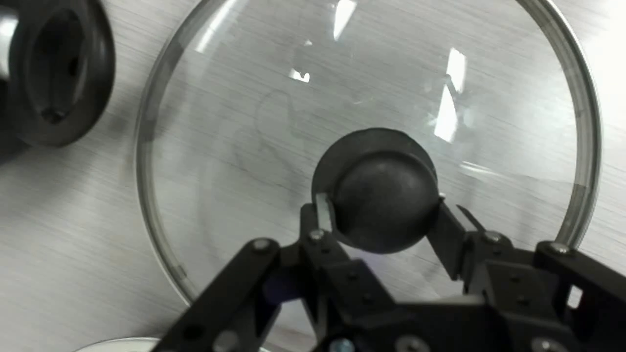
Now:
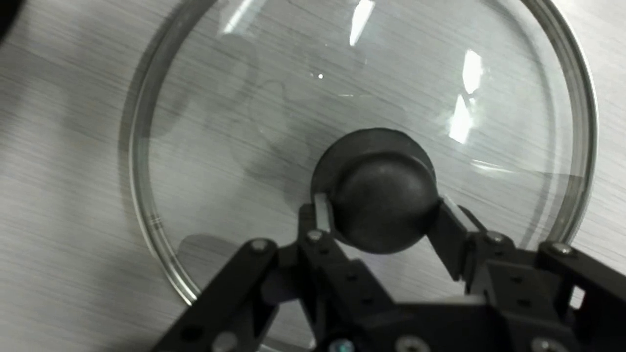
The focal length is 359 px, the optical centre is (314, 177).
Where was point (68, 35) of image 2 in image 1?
[134, 100]
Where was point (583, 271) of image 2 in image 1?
on the gripper
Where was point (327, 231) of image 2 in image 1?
on the gripper
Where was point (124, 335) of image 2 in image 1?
[165, 317]
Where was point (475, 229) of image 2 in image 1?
on the gripper
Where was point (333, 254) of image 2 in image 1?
on the gripper
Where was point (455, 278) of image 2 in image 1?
on the gripper
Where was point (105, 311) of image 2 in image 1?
[152, 297]
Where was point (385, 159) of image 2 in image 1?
moved
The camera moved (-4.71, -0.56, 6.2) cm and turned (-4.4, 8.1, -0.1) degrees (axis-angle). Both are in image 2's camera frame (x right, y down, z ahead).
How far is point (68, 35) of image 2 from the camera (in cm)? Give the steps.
Same point in image 1: (134, 100)
Lens distortion: small
With the camera's turn undone = (134, 100) rotated by (4.4, -8.1, 0.1) degrees = (61, 62)
Disparity in y = 62 - 35 = 27 px
Pixels from centre = 62 - 177 = -115 px
Depth = (focal length * move down - pixels from centre * move ahead) / disparity = (359 * (-0.56) - (-115) * 6.2) / 27 = (-201.04 - (-713)) / 27 = 511.96 / 27 = 19.0 cm
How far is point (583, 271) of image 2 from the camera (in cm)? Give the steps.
Same point in image 1: it moves with the camera, so can't triangulate
Estimated depth ~ 10.8 cm
